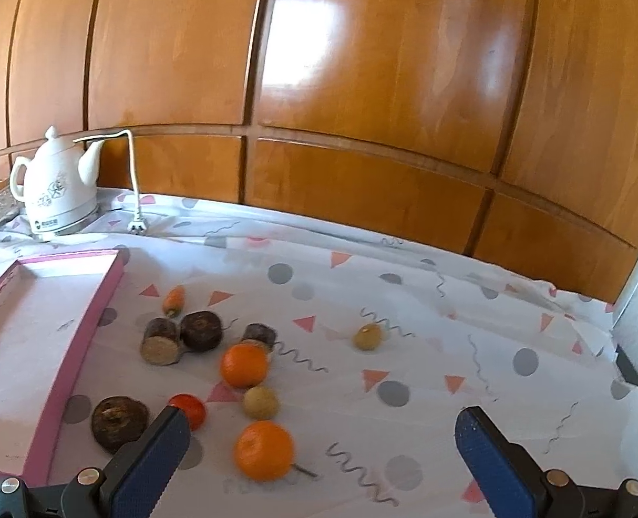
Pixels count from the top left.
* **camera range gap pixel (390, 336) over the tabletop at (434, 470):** 14cm.
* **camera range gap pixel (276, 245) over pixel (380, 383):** 13cm.
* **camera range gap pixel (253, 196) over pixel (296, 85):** 9cm.
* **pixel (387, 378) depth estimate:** 28cm.
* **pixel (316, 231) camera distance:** 50cm.
